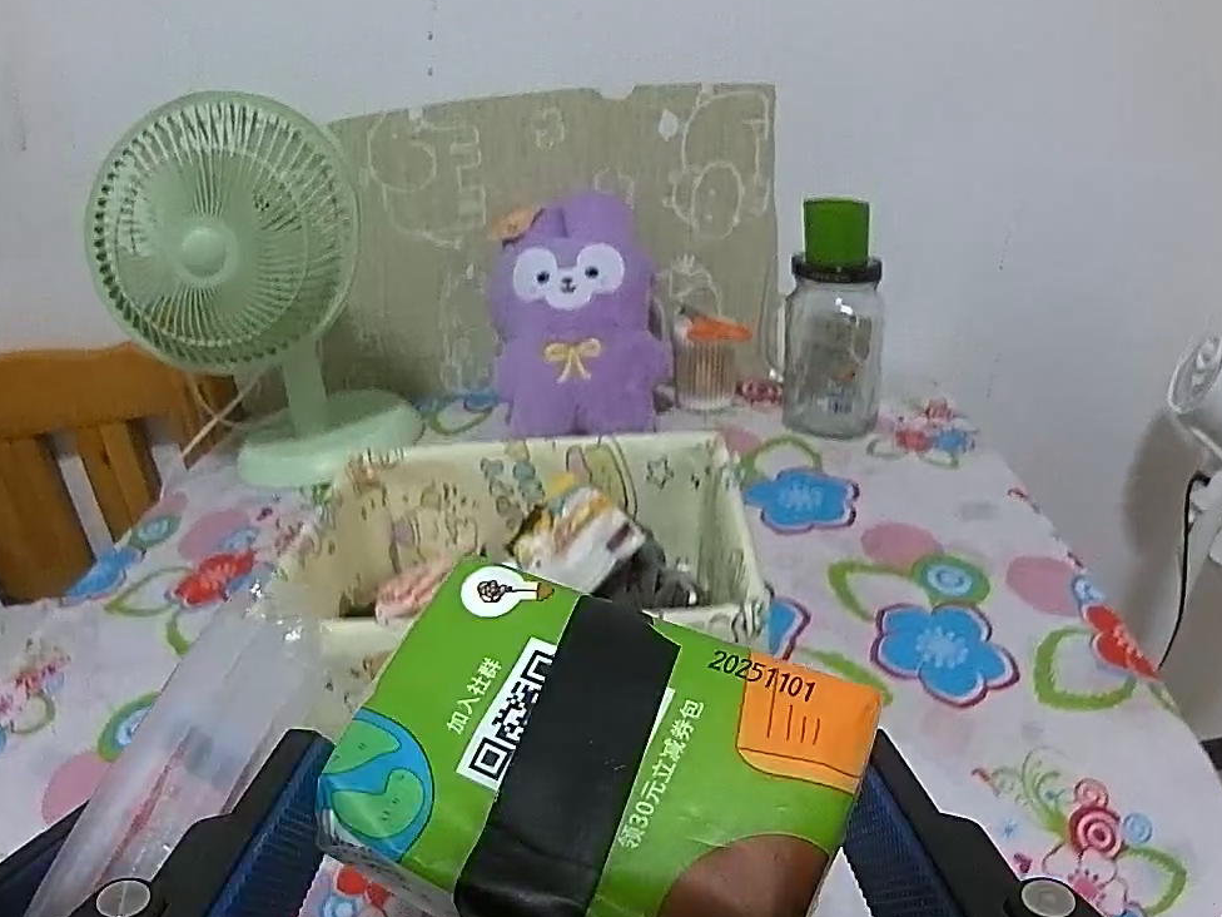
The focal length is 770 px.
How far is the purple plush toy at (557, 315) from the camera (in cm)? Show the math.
True size ≈ 12.8 cm
Opposite edges: (493, 320), (649, 308)
Size in pixels = √((649 − 493)² + (320 − 308)²) = 156 px
Distance = focal length × true size ÷ size in pixels = 770 × 12.8 ÷ 156 = 63.2 cm
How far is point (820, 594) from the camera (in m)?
0.42
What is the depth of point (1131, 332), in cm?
64.7
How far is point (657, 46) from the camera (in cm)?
56.7
